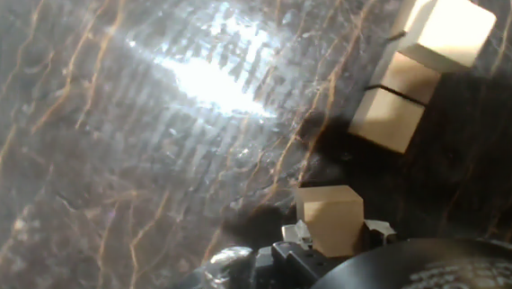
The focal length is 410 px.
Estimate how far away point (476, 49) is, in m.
0.204
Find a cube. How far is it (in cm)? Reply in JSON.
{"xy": [329, 204], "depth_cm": 19.1}
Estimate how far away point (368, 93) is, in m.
0.255
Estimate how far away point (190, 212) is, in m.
0.271
